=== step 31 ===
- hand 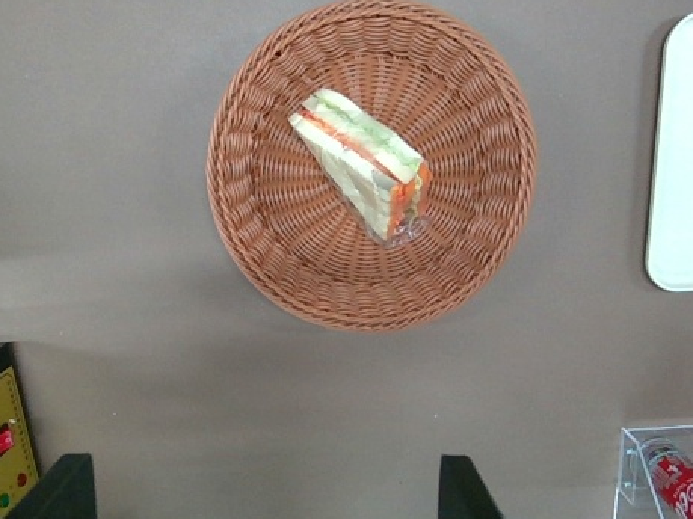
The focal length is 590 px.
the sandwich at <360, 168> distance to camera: 465 mm
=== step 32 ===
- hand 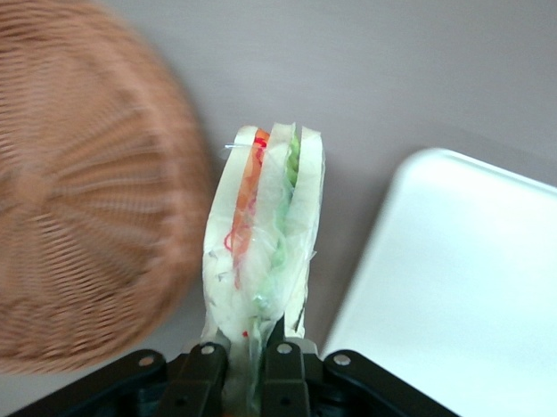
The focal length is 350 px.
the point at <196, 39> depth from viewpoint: 264 mm
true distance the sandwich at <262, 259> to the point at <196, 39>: 207 mm
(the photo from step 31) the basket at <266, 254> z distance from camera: 559 mm
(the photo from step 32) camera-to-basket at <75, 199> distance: 283 mm
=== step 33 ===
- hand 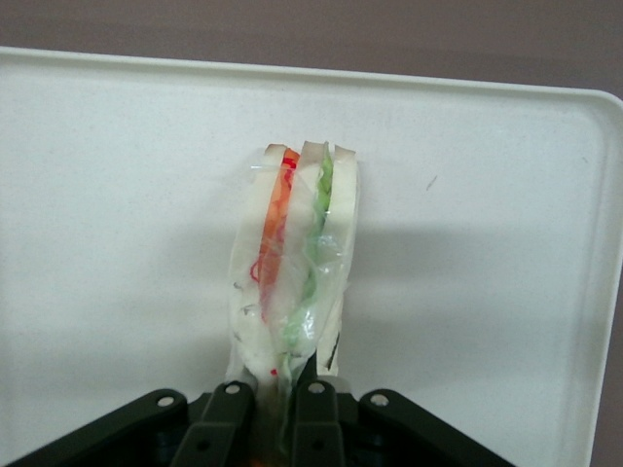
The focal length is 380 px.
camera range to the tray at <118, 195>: 208 mm
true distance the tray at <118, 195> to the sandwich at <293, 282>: 130 mm
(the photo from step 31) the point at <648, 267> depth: 603 mm
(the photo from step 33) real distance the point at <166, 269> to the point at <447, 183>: 171 mm
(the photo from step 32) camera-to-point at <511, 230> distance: 293 mm
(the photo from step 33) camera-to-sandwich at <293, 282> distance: 135 mm
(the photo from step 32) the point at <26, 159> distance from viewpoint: 277 mm
